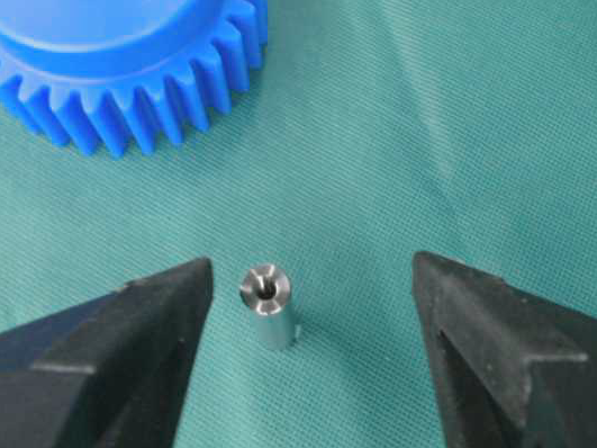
**Question:** Is the upright shaft at (268, 306) more remote from the camera than point (526, 119)?
**Answer:** No.

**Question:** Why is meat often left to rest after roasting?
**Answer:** So it keeps more of its juices

**Question:** Which is at a greater distance from the camera, point (285, 430) or point (412, 83)? Tell me briefly.
**Answer:** point (412, 83)

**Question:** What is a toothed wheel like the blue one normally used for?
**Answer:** Transmitting rotation between parts

**Question:** Not the pixel distance, the real one: how far is the upright shaft at (268, 306) from point (417, 115)? Tell me briefly.
**Answer:** Approximately 8.8 cm.

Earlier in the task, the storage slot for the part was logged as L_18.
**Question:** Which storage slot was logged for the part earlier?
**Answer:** The part's storage slot was logged as L_18.

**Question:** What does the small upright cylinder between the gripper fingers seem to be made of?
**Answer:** It seems to be made of shiny metal.

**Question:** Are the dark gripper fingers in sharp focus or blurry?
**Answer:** Blurry

